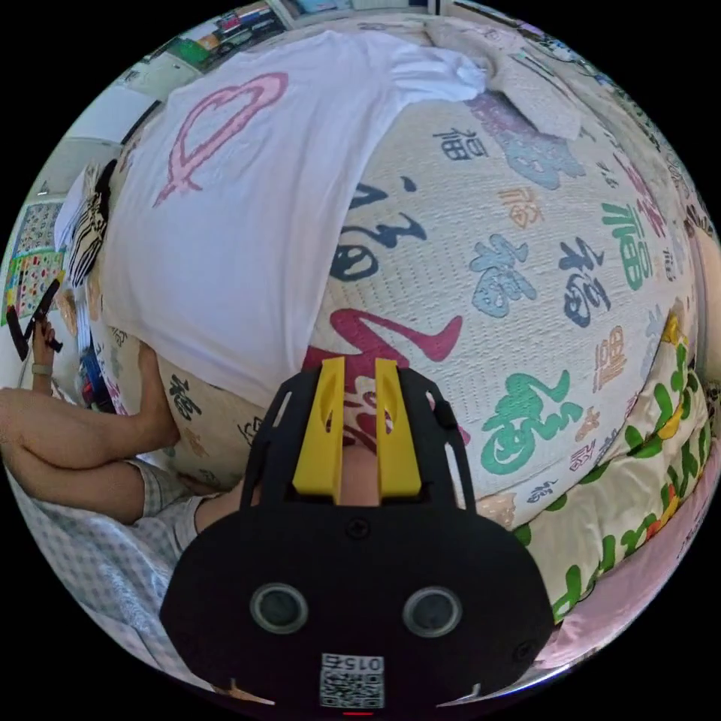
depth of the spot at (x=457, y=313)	17.8 cm.
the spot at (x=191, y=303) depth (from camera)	20.6 cm.
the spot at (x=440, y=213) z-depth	15.4 cm.
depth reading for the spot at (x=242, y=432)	24.8 cm.
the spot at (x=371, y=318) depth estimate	18.7 cm.
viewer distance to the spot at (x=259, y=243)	17.9 cm.
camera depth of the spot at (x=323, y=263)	17.9 cm.
